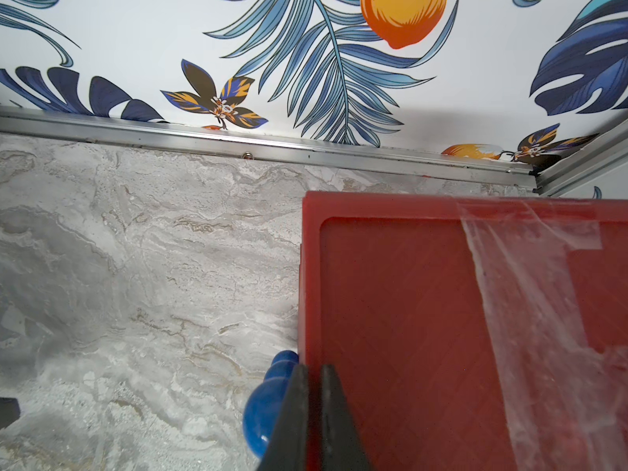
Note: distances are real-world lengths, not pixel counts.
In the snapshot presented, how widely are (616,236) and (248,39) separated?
0.332m

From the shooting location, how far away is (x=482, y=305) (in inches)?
4.47

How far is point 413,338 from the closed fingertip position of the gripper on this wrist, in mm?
43

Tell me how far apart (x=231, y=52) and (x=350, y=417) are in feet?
1.129

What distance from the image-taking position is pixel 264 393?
127 mm

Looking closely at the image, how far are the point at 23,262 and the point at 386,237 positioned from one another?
1.384ft

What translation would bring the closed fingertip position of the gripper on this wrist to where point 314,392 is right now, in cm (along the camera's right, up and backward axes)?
(-0.1, -0.1, 0.5)

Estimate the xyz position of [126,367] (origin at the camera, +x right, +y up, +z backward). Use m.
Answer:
(-0.201, -0.133, -0.288)

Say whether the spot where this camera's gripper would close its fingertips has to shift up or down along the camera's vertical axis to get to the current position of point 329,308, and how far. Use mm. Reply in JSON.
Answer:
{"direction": "up", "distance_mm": 21}

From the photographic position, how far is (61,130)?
1.213ft

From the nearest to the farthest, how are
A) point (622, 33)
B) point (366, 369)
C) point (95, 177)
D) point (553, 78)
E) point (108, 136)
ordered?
point (366, 369)
point (622, 33)
point (553, 78)
point (95, 177)
point (108, 136)

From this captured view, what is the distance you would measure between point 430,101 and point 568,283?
0.930 feet

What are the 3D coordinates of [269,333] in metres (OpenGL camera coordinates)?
(-0.051, -0.106, -0.310)

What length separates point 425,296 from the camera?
0.114 meters

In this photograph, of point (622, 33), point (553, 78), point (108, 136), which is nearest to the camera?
point (622, 33)

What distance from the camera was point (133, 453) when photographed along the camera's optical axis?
0.267 meters

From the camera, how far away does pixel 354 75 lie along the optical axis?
308mm

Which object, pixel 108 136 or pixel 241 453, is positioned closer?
pixel 241 453

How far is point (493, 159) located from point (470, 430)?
0.433m

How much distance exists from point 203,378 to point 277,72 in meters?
0.337

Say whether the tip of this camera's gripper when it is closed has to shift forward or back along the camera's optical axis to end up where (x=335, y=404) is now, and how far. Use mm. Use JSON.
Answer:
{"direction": "back", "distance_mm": 22}

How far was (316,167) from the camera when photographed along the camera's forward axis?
38.5 cm

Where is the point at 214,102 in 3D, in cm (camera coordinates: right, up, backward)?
(-13.5, 17.0, -35.8)

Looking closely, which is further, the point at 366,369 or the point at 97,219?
the point at 97,219

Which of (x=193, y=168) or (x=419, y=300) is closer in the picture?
(x=419, y=300)

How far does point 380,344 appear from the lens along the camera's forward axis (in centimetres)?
10.8

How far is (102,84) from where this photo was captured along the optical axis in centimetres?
34.5
